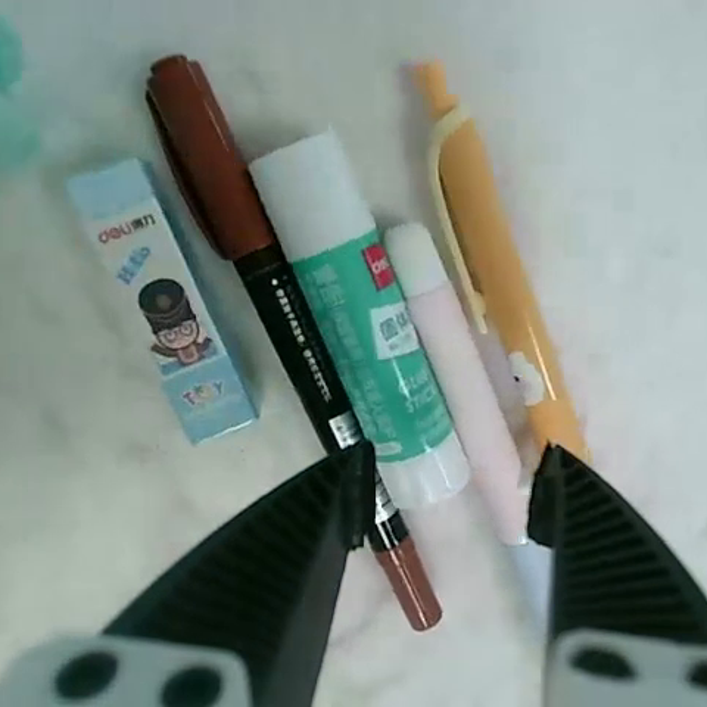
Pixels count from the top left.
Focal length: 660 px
Need to know how long the green-and-white glue stick located at (355, 317) is before moving on. Reply in plain English.
The object referred to as the green-and-white glue stick located at (355, 317) is roughly 8.7 cm long.
How wide must the gripper open to fit around the green-and-white glue stick located at (355, 317)? Reply in plain English.
For the green-and-white glue stick located at (355, 317), the width is 2.0 cm.
